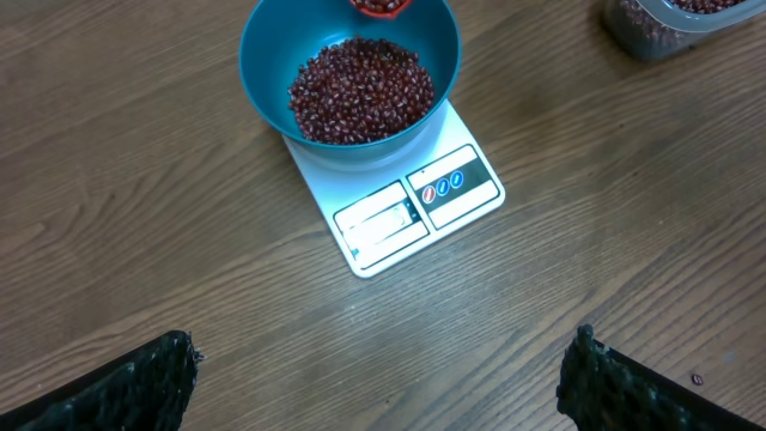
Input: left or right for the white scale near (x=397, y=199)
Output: Right, that's it.
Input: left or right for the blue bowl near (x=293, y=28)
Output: Left, that's it.
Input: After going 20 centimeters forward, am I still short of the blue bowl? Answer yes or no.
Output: Yes.
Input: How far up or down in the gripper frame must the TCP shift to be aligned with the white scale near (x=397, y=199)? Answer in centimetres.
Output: The gripper should go 6.6 centimeters down.
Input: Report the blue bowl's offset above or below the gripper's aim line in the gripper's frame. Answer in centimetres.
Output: About 7.1 centimeters up.
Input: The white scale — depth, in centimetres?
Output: About 34.4 centimeters.
